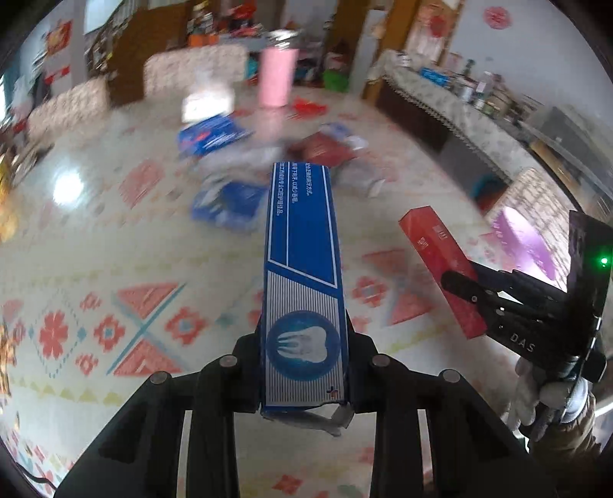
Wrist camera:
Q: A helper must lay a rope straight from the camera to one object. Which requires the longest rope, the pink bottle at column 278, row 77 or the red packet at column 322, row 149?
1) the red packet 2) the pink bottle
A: 2
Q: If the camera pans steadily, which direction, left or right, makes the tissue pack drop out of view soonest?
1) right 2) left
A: 1
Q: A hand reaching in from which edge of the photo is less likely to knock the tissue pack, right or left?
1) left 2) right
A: 2
